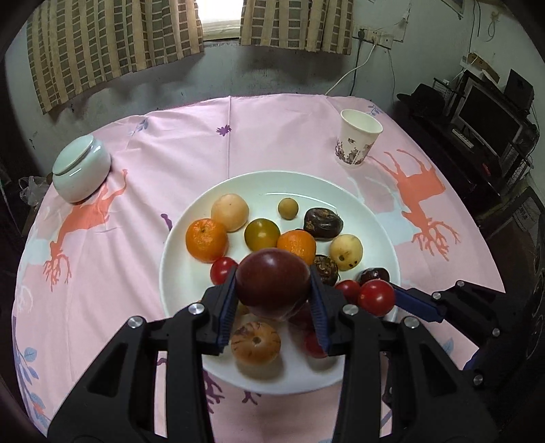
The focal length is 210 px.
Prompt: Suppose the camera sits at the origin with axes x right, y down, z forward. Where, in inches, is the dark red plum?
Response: (0.0, 1.2, 3.7)

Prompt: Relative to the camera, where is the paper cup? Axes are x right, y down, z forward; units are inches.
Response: (5.1, -4.5, 11.1)

